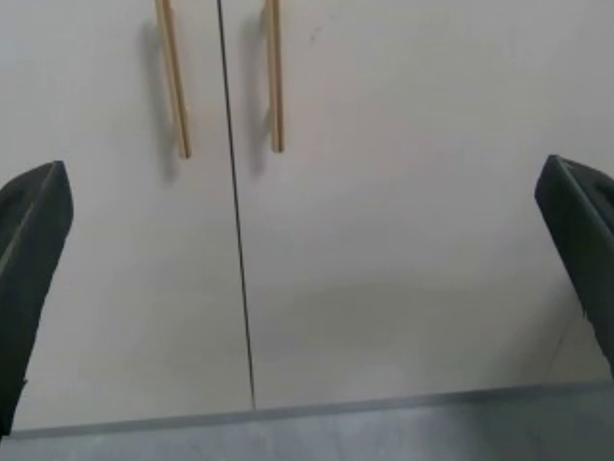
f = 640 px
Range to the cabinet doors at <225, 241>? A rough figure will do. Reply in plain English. It's 0.65 m away.
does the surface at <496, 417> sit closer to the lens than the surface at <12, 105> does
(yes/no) No
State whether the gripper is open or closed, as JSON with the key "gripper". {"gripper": "open"}
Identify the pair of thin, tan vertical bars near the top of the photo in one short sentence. They are the handles of the white cabinet doors.
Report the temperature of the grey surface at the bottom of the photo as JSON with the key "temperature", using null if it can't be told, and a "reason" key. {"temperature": null, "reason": "A photo can't show how warm or cold the surface is."}
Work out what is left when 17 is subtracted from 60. 43 is left.
